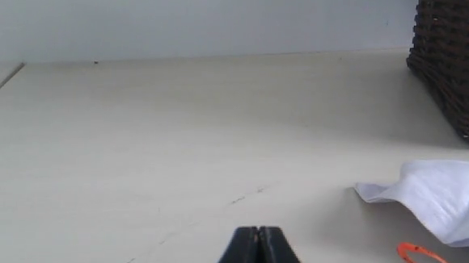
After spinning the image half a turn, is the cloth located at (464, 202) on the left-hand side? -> yes
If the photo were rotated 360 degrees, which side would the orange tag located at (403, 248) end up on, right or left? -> right
